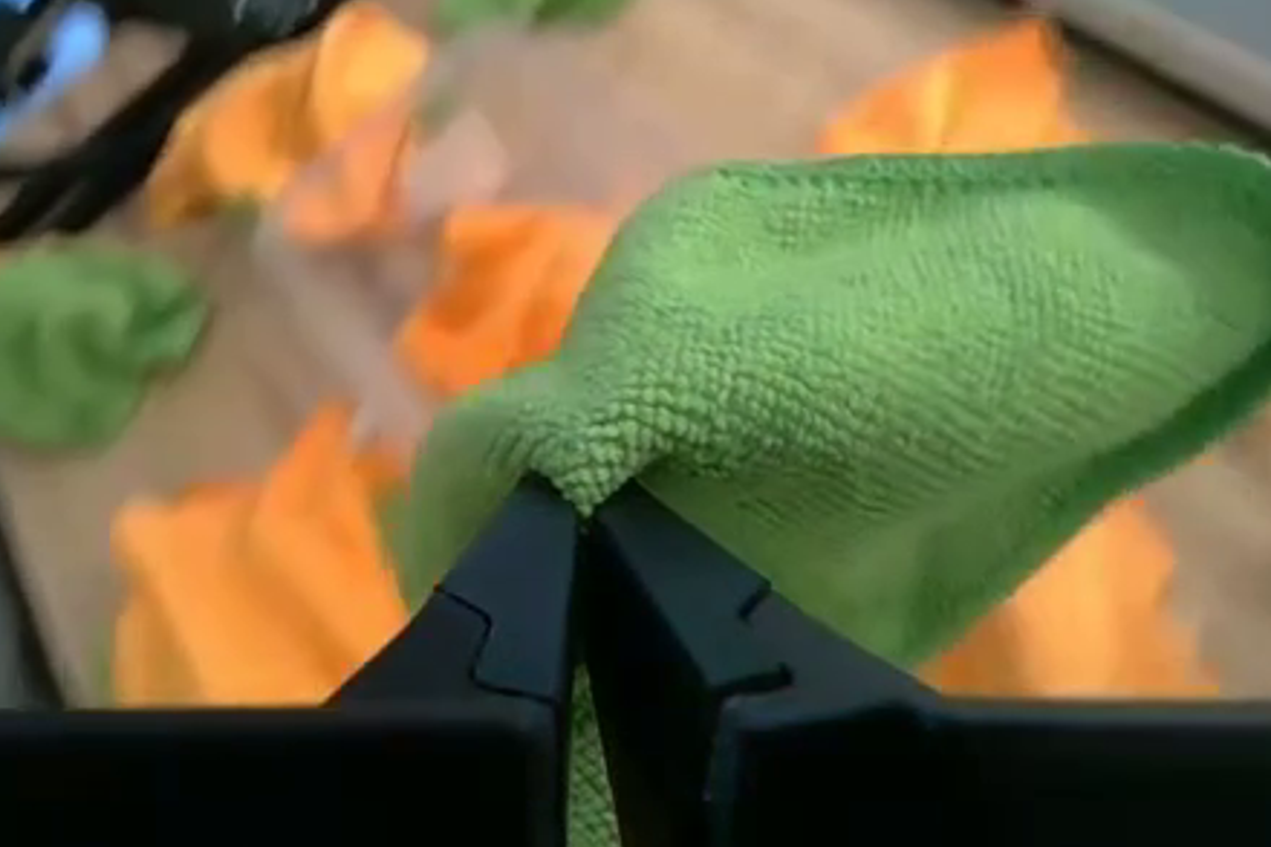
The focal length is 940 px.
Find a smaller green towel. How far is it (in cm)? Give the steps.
Position in the image: (70, 325)
Opposite edges: (41, 447), (76, 244)
Span in the image = sqrt((76 - 41)**2 + (447 - 244)**2) = 206 px
Real span ~ 15.2 cm
Depth = focal length * real span / span in the image = 940 * 15.2 / 206 = 69.4 cm
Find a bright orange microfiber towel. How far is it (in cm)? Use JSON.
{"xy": [264, 605], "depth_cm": 53.1}
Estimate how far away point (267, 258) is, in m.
0.706
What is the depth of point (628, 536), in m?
0.086
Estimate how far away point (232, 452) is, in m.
0.646
